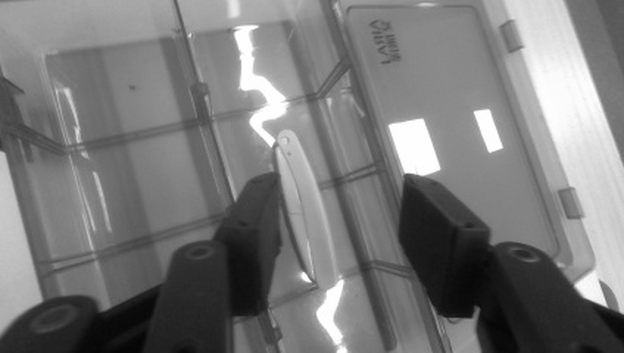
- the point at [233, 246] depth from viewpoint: 2.8 inches
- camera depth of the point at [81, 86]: 5.8 inches
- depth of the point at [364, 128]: 5.9 inches
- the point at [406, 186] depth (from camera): 3.7 inches
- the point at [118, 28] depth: 6.1 inches
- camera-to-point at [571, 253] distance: 7.8 inches
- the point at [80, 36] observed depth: 5.9 inches
